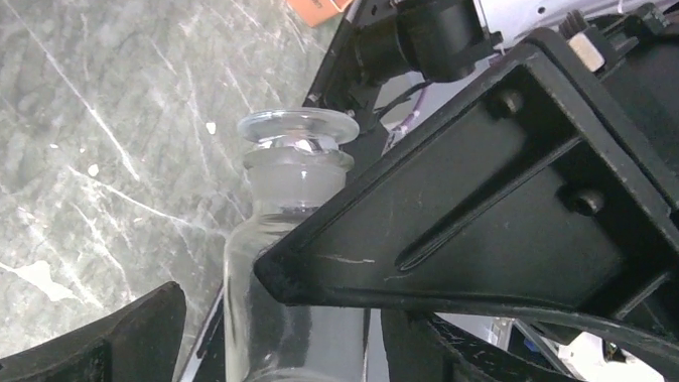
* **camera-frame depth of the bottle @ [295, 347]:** 121 millimetres.
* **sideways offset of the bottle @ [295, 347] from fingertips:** Right: 5 millimetres.
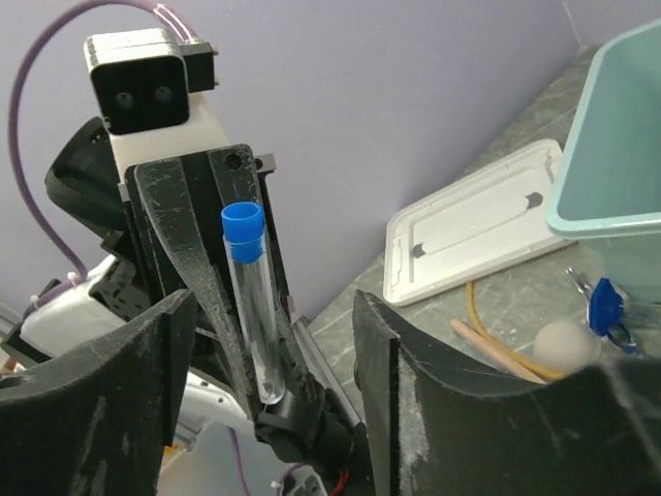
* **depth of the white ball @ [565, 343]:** 450 millimetres.
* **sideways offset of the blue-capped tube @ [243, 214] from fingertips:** Left: 9 millimetres.
